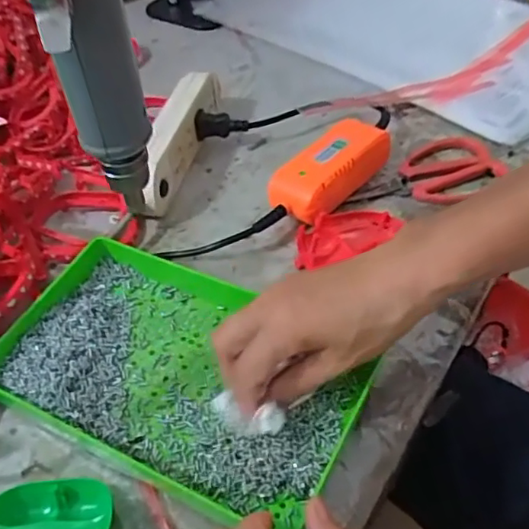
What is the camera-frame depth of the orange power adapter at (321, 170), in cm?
51.6
